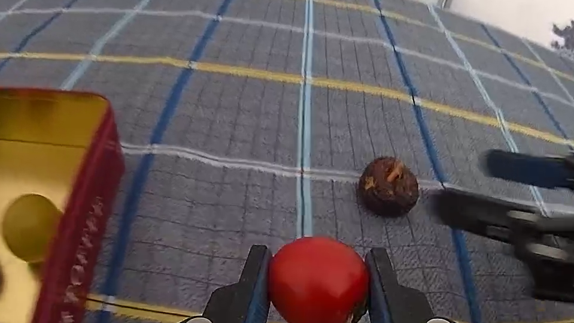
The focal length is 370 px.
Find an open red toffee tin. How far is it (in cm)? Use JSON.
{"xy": [76, 240], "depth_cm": 14.0}
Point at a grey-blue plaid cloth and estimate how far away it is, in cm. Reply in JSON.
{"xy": [315, 90], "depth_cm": 31.3}
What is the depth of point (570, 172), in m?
0.18
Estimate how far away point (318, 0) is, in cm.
47.8
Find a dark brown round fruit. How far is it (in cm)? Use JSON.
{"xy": [388, 187], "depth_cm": 22.4}
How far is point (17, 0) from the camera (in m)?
0.36
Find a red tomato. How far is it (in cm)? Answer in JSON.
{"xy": [317, 285], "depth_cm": 10.1}
